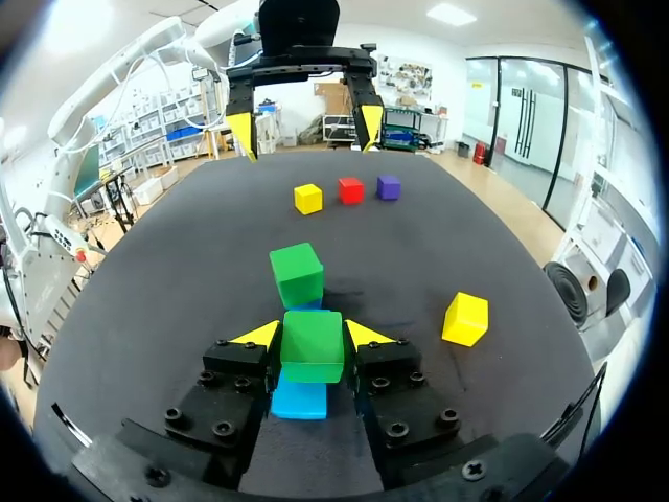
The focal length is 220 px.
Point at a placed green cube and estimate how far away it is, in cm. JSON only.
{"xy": [296, 274], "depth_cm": 13.7}
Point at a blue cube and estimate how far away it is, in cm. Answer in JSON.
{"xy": [301, 398], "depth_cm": 9.8}
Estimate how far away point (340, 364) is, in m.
0.089
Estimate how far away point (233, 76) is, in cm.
14.4
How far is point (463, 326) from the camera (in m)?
0.133
